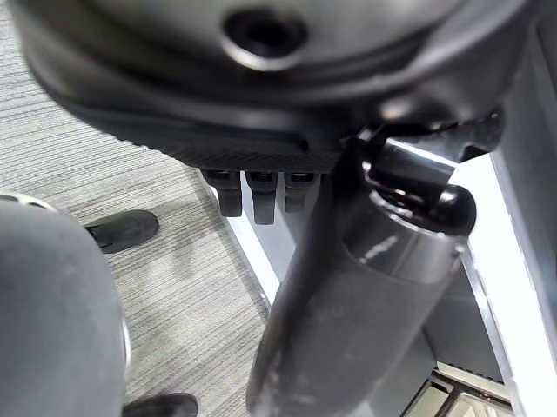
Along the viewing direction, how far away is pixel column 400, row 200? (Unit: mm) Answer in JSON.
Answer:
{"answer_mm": 62}
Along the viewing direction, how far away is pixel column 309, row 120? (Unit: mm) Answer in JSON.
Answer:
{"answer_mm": 56}
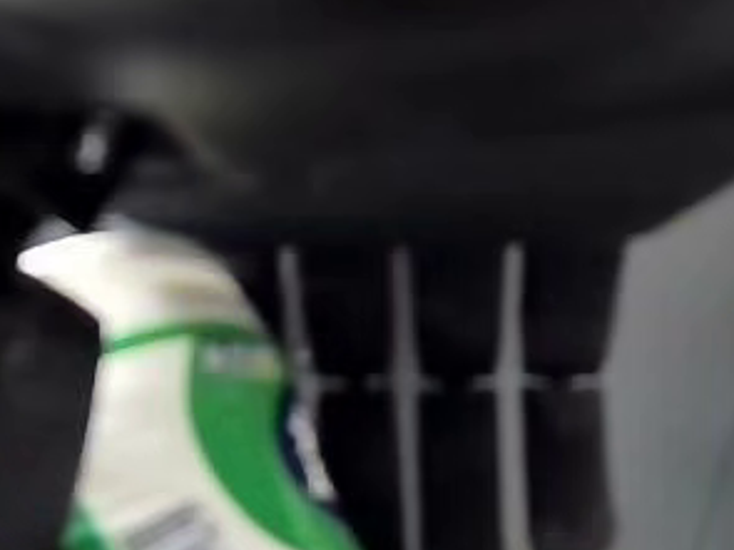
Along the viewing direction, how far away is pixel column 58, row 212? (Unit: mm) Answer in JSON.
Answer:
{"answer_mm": 74}
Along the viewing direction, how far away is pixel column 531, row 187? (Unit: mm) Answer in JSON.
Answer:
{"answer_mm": 69}
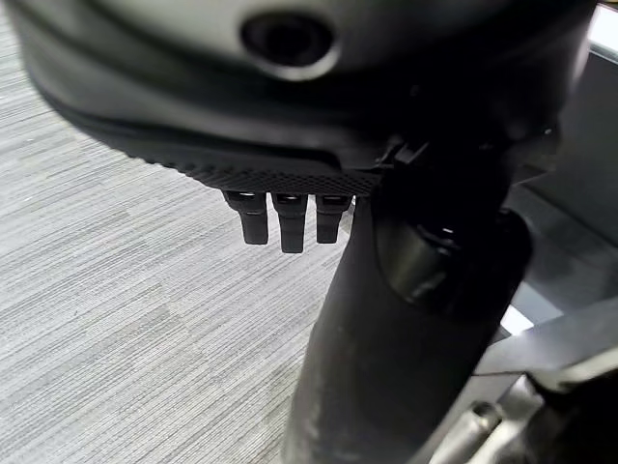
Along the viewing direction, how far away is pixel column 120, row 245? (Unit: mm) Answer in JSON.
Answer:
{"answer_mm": 688}
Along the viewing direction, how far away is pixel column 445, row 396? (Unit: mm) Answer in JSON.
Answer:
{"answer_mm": 67}
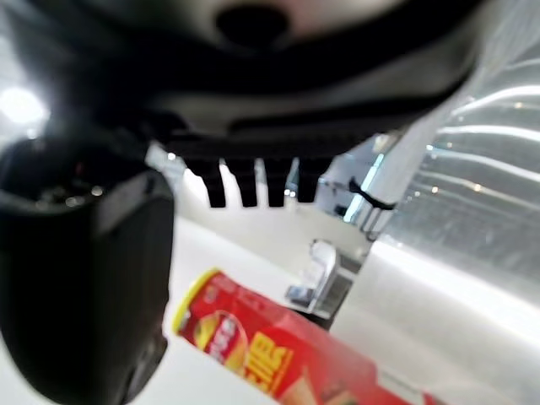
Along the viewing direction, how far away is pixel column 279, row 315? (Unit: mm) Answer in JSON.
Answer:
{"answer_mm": 206}
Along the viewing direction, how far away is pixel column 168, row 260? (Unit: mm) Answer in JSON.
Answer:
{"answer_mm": 86}
